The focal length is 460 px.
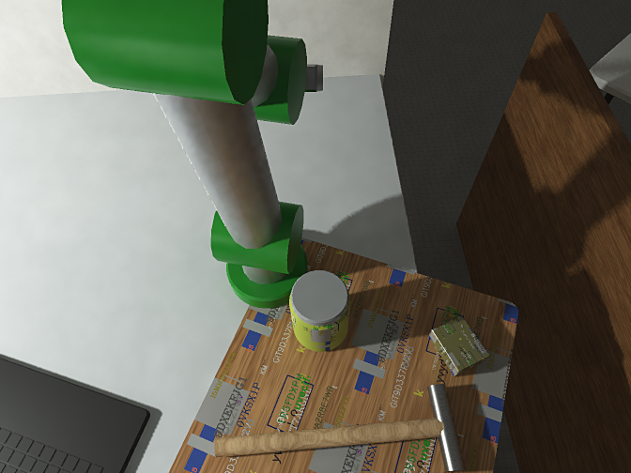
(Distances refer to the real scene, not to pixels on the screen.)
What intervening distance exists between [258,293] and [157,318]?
6.95 inches

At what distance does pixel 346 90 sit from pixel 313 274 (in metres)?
0.539

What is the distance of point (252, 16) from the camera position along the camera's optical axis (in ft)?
1.095

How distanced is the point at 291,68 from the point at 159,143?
0.520 metres

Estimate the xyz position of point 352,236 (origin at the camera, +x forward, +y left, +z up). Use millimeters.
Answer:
(828, -66, 1)

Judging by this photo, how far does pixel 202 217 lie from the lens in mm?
857

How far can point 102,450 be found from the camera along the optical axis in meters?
0.637

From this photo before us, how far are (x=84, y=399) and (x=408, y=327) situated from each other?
504mm

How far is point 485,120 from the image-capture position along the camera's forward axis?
1915 millimetres

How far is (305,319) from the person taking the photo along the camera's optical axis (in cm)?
62.1

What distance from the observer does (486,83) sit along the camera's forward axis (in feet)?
6.664

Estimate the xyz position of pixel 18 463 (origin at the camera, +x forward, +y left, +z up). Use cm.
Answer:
(62.8, 41.2, -31.5)

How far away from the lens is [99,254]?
819 millimetres

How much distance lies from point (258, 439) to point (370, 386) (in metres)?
0.179

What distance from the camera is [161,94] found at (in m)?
0.357

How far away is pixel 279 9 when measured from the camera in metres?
0.912

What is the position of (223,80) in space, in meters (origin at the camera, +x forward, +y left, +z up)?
(0.307, 0.062, 0.104)
